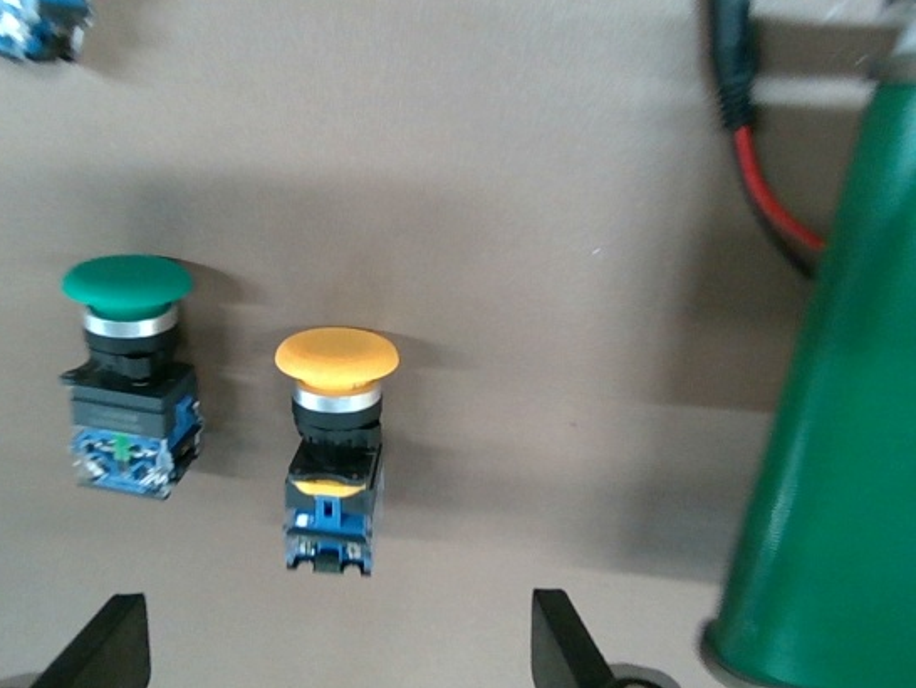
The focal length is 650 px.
- In the camera image, which way should you not move to go from the yellow-capped button at x=336, y=361 toward the green-capped button at x=119, y=286, left or right?
= right
- Which side of the green-capped button at x=119, y=286 needs a block so the yellow-capped button at x=336, y=361 can't slide sideways into it, left or right, from the camera's view?
= right
